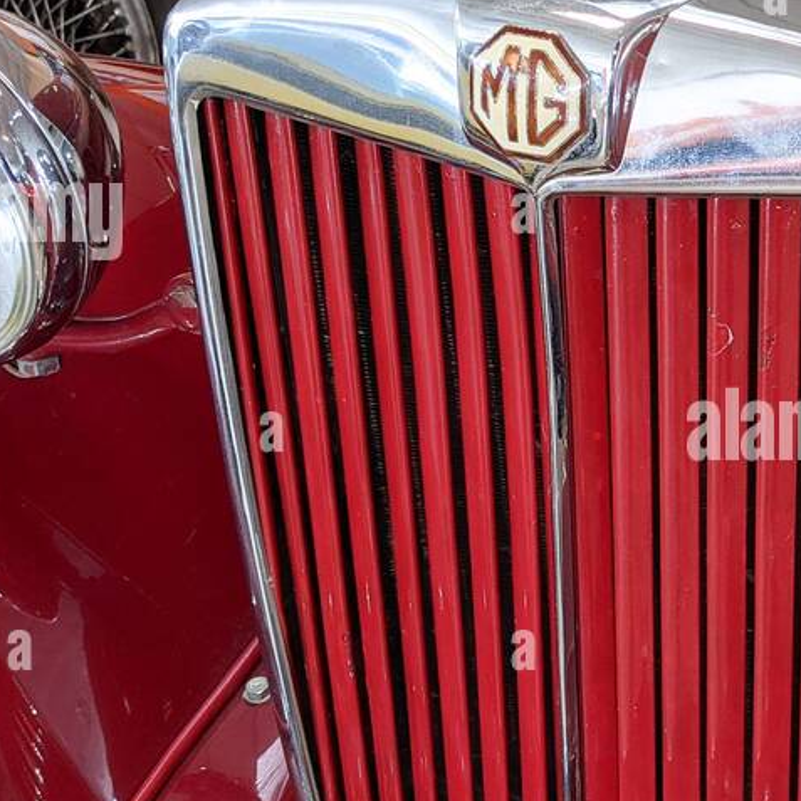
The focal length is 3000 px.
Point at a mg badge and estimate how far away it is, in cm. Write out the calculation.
Position in the image: (528, 94)
Endpoints: (499, 32), (556, 160)
Size in the image = √((556 − 499)² + (160 − 32)²) = 140 px
Real size ≈ 5.7 cm
Distance from the camera = focal length × real size / size in the image = 3000 × 5.7 / 140 = 122.1 cm
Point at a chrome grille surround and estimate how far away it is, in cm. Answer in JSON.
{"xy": [717, 130], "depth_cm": 120.9}
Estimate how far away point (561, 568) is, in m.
1.354
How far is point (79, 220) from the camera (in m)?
1.401
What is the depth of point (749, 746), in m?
1.390
